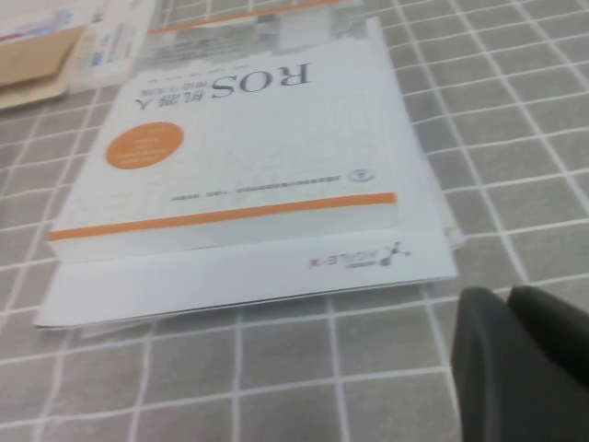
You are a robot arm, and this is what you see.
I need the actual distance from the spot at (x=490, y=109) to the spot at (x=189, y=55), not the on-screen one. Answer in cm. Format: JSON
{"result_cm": 23.9}
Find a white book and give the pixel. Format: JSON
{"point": [239, 137]}
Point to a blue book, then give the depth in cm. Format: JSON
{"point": null, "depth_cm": null}
